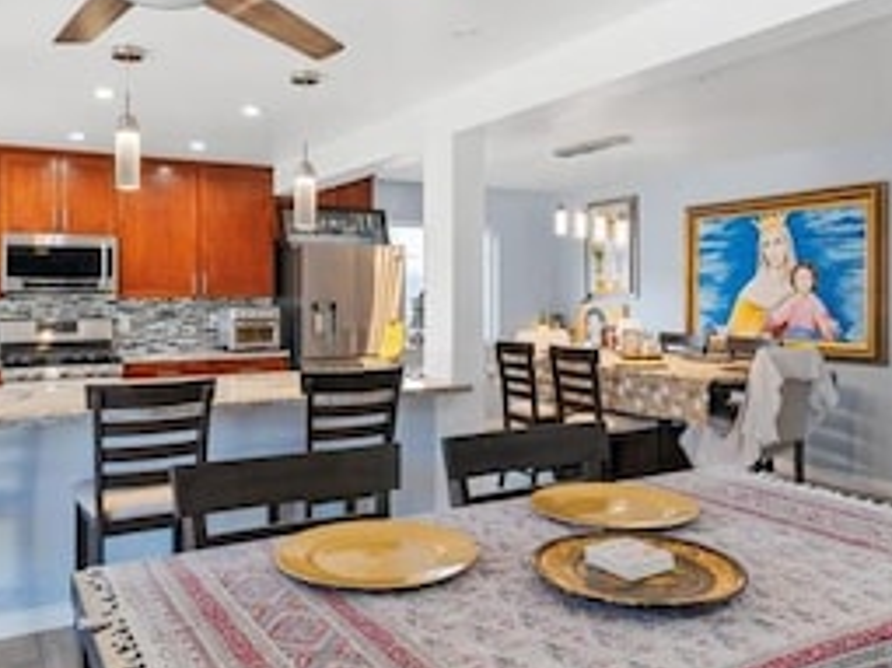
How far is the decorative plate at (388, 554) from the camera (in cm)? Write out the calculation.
Endpoints: (272, 559), (479, 550)
Physical size ≈ 33.7 cm
Size in pixels = √((479 − 272)² + (559 − 550)²) = 207 px
Focal length ≈ 850 px
Depth = focal length × physical size ÷ size in pixels = 850 × 33.7 ÷ 207 = 138.4 cm
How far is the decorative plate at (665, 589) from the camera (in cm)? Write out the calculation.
Endpoints: (533, 566), (748, 579)
Physical size ≈ 32.2 cm
Size in pixels = √((748 − 533)² + (579 − 566)²) = 215 px
Depth = focal length × physical size ÷ size in pixels = 850 × 32.2 ÷ 215 = 127.3 cm
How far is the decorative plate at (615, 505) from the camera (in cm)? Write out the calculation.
Endpoints: (531, 505), (700, 505)
Physical size ≈ 32.9 cm
Size in pixels = 700 − 531 = 169 px
Depth = focal length × physical size ÷ size in pixels = 850 × 32.9 ÷ 169 = 165.5 cm
